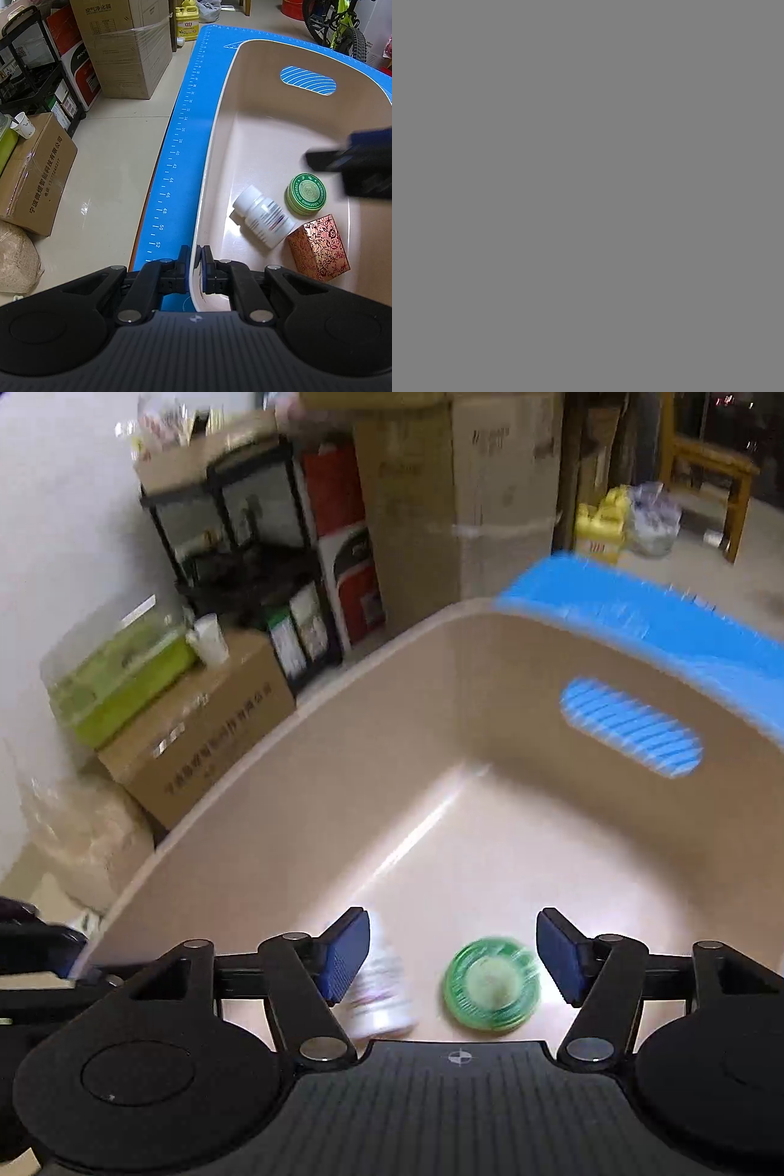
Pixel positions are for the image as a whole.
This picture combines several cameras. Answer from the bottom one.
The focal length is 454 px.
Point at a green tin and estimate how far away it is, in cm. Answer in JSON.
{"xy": [491, 983], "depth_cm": 21.3}
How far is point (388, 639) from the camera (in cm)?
108.7
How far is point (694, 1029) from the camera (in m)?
0.06
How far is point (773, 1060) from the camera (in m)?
0.04
